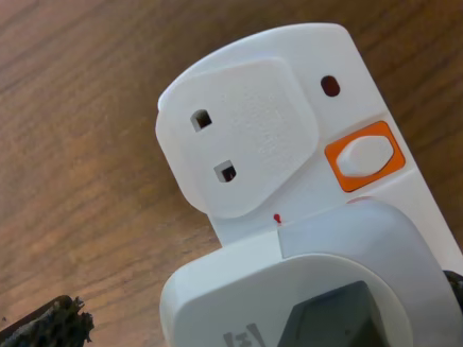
- My fingers vs the white adaptor: how far apart, left to right? Give it in cm.
- 1.5 cm right
- Along the approach axis, how far is the white adaptor ahead of the jaws? Give it in cm.
- 2.6 cm
- Quick one: in the hand's frame, is the white adaptor up or down from the tool line, and how far? Give it in cm.
- 3.6 cm up
